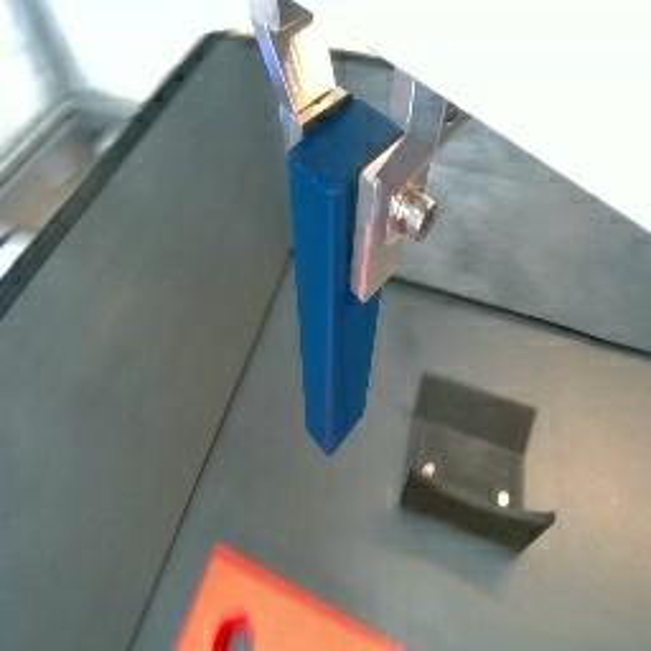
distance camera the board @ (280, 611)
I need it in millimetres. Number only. 323
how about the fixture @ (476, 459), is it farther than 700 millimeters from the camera No
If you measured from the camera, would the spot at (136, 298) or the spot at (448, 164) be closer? spot at (136, 298)
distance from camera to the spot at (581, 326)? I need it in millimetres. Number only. 494
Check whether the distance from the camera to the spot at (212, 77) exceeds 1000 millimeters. No
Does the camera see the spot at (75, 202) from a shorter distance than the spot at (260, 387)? Yes
